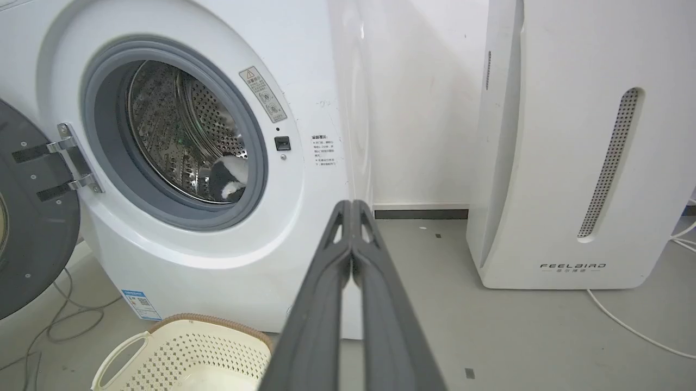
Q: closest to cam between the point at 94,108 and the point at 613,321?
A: the point at 94,108
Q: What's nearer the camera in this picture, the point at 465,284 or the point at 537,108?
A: the point at 537,108
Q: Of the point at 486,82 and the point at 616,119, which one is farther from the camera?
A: the point at 486,82
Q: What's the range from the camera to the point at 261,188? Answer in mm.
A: 458 millimeters
